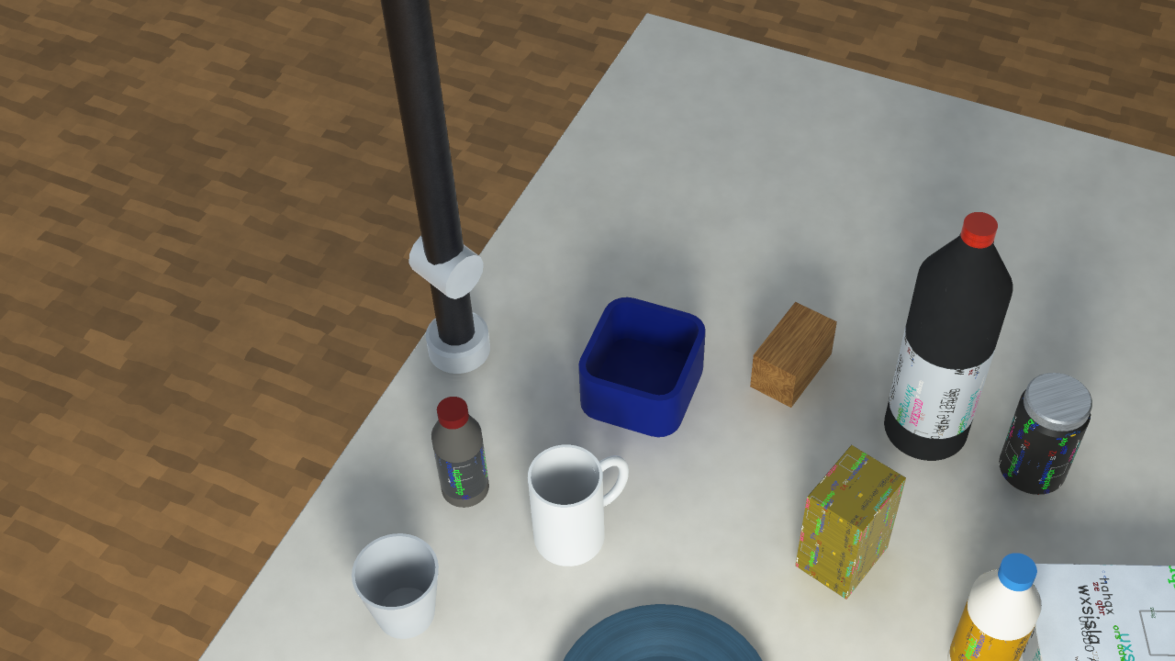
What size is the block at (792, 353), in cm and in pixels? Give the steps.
True size ≈ 10.5 cm
Endpoints: (763, 393), (821, 315)
Size in pixels = √((821 - 763)² + (393 - 315)²) = 97 px
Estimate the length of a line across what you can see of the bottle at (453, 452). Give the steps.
True size ≈ 4.9 cm
Endpoints: (434, 455), (483, 448)
Size in pixels = √((483 - 434)² + (455 - 448)²) = 49 px
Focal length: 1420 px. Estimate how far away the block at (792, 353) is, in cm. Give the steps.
Distance = focal length × true size / size in pixels = 1420 × 10.5 / 97 = 153.7 cm
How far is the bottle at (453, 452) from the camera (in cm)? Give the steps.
Distance = focal length × true size / size in pixels = 1420 × 4.9 / 49 = 142.0 cm
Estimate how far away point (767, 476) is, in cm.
147.7
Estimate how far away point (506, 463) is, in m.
1.496
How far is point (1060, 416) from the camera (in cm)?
136.1
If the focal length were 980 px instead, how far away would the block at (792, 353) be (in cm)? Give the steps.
Distance = focal length × true size / size in pixels = 980 × 10.5 / 97 = 106.1 cm
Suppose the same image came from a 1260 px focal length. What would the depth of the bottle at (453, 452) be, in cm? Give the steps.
Distance = focal length × true size / size in pixels = 1260 × 4.9 / 49 = 126.0 cm
